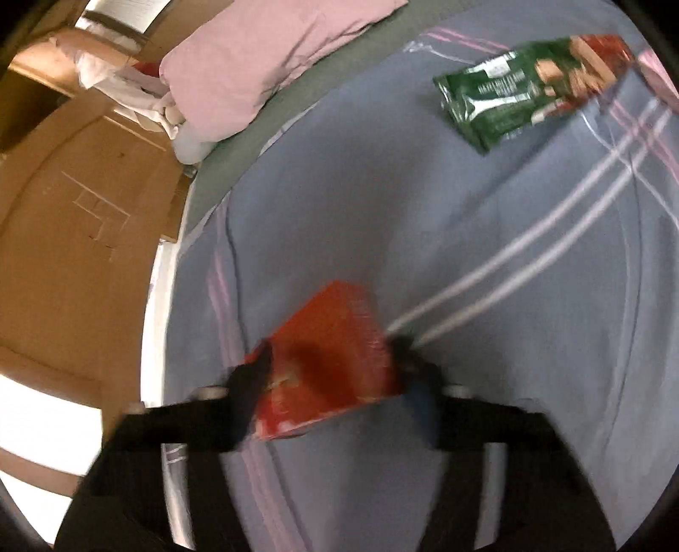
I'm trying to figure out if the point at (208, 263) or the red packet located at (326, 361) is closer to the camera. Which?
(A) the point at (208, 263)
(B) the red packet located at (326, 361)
(B)
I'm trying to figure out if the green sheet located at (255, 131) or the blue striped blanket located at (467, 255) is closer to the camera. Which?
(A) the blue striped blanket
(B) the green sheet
(A)
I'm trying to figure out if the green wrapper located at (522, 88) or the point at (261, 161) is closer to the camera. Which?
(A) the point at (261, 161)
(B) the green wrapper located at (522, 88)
(B)
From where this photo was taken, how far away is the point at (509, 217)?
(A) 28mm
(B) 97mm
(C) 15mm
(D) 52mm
(B)
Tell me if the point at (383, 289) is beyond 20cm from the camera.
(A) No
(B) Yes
(A)
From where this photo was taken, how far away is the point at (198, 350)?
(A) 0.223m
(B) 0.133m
(A)
